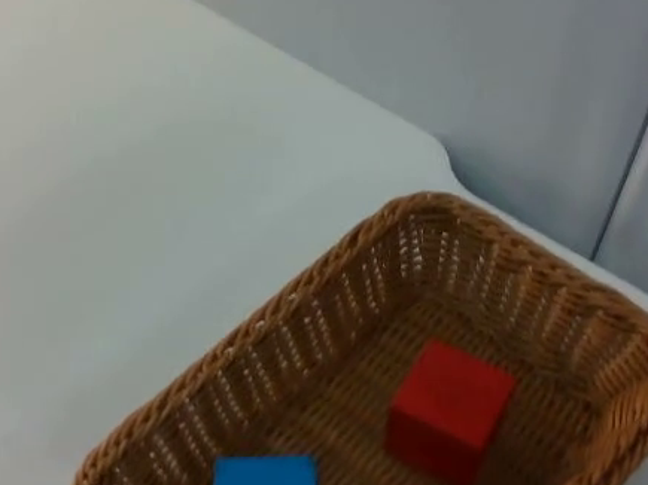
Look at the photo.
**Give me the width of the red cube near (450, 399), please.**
Somewhere near 51 mm.

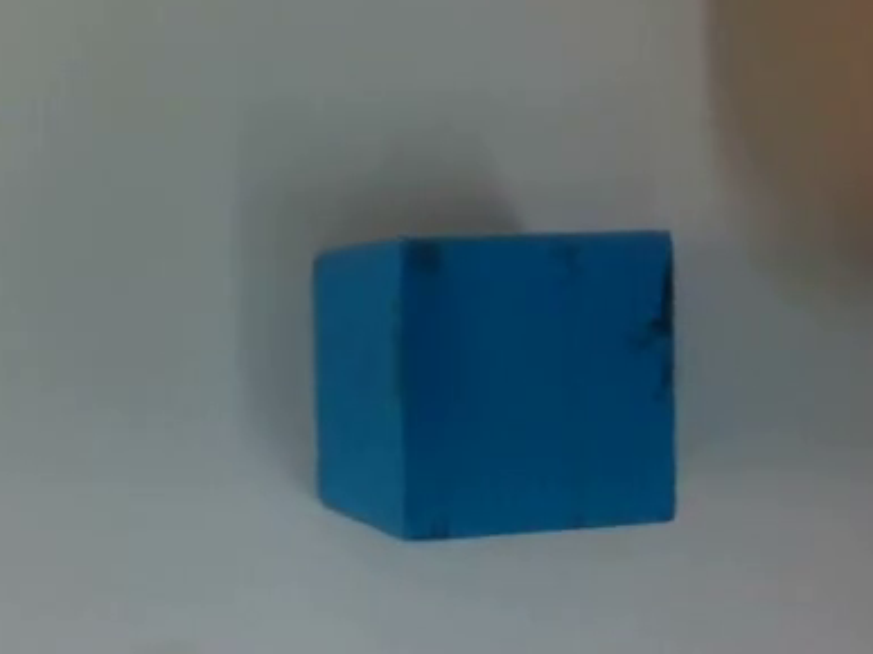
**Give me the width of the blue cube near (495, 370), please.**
Somewhere near 65 mm.

